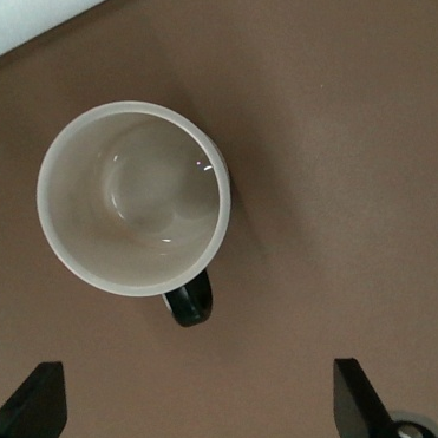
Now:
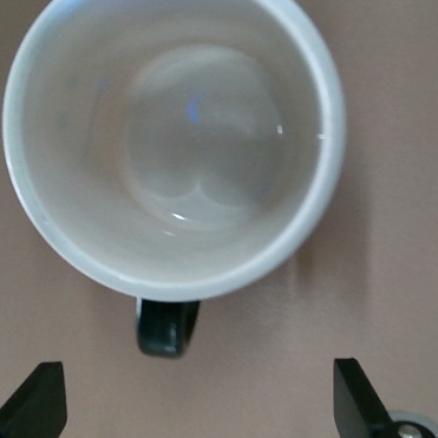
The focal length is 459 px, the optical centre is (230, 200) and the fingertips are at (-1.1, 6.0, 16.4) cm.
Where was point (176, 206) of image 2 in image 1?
[166, 233]
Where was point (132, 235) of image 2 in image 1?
[144, 264]
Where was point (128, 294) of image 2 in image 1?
[156, 294]
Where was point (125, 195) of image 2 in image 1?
[131, 242]
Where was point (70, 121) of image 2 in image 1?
[80, 218]
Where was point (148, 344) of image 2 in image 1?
[183, 320]
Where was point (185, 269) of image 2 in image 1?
[180, 267]
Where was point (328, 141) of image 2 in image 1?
[214, 166]
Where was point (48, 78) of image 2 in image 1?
[60, 204]
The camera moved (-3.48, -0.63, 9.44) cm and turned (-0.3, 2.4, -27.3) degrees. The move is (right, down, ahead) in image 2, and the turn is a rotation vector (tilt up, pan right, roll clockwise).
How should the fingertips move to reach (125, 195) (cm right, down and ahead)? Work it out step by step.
Same point in image 1: (131, 242)
Lens distortion: small
Corrected for the turn = (131, 242) rotated by (0.3, -2.4, 27.3) degrees = (104, 185)
Parallax in x = 104 - 125 = -21 px
Pixels from centre = 104 - 230 = -126 px
Depth = (focal length * move right - pixels from centre * move ahead) / parallax = (459 * (-3.48) - (-126) * 9.44) / (-21) = (-1597.32 - (-1189.44)) / (-21) = -407.88 / (-21) = 19.4 cm
Right of the camera = (x - centre x) * depth / focal length = (125 - 230) * 19.4 / 459 = -4.4 cm
Down from the camera = (y - centre y) * depth / focal length = (195 - 200) * 19.4 / 459 = -0.2 cm
Offset = (right, down, depth) - fingertips = (-4.4, -0.2, 19.4) - (-1.1, 6.0, 16.4) = (-3.3, -6.2, 3.0) cm
Between the fingers? no
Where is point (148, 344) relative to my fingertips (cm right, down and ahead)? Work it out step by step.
Same point in image 1: (183, 320)
Lens distortion: small
Corrected for the turn = (183, 320) rotated by (0.3, -2.4, 27.3) degrees = (115, 279)
Parallax in y = 279 - 344 = -65 px
Pixels from centre = 279 - 200 = 79 px
Depth = (focal length * move down - pixels from centre * move ahead) / parallax = (459 * (-0.63) - 79 * 9.44) / (-65) = (-289.17 - 745.76) / (-65) = -1034.93 / (-65) = 15.9 cm
Right of the camera = (x - centre x) * depth / focal length = (148 - 230) * 15.9 / 459 = -2.8 cm
Down from the camera = (y - centre y) * depth / focal length = (344 - 200) * 15.9 / 459 = 5.0 cm
Offset = (right, down, depth) - fingertips = (-2.8, 5.0, 15.9) - (-1.1, 6.0, 16.4) = (-1.7, -1.0, -0.5) cm
Between the fingers? yes
